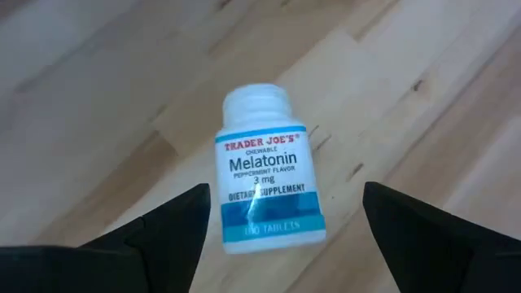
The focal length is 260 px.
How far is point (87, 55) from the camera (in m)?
0.200
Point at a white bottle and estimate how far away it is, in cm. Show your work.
Position in the image: (267, 172)
Edges: (254, 84), (276, 247)
Apparent size = √((276 − 254)² + (247 − 84)²) = 164 px
Actual size ≈ 8.4 cm
Distance from the camera = focal length × actual size / apparent size = 260 × 8.4 / 164 = 13.3 cm
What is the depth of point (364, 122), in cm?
17.3
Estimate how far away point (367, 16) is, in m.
0.200
